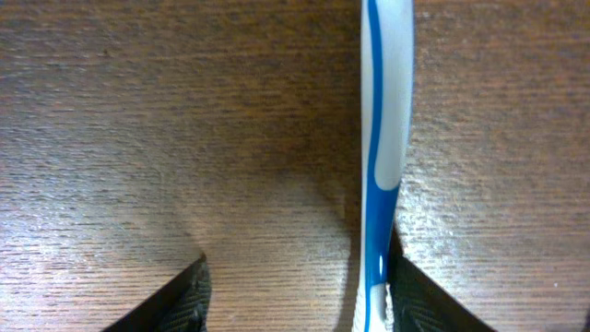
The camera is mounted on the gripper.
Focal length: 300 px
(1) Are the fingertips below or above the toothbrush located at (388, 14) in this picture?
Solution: below
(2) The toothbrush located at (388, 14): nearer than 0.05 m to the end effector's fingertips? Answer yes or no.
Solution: no
